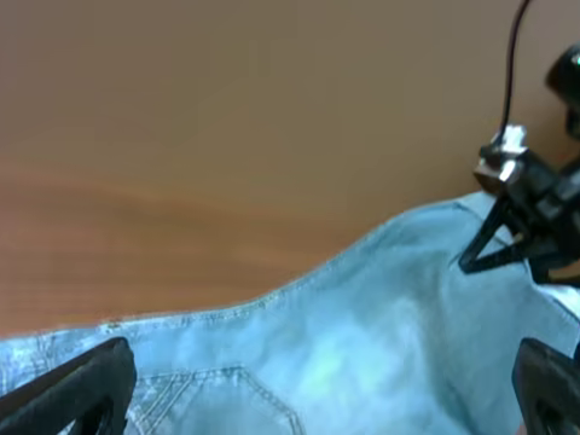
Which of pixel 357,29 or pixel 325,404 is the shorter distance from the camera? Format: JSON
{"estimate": "pixel 325,404"}
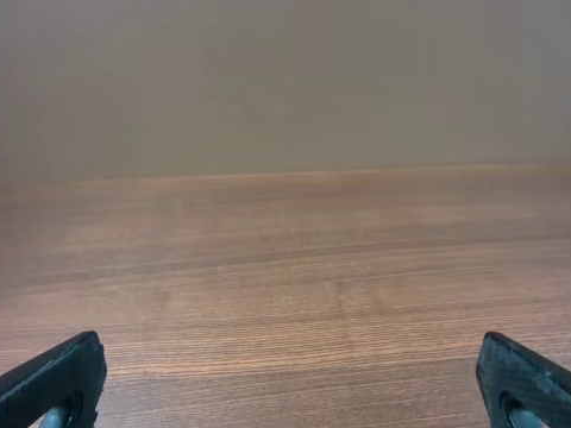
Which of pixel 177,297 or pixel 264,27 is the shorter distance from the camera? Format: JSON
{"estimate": "pixel 177,297"}
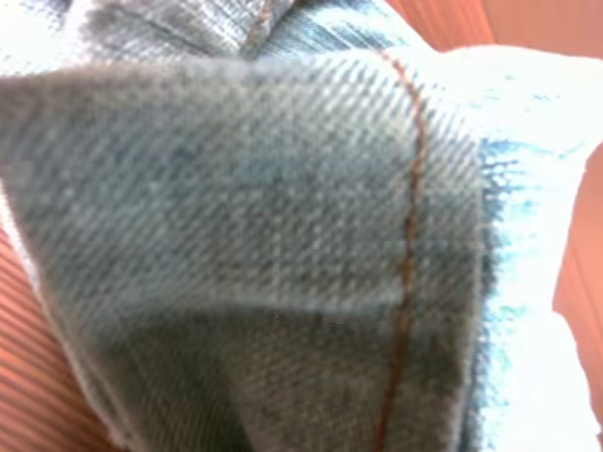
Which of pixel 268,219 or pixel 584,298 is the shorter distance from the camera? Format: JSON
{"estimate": "pixel 268,219"}
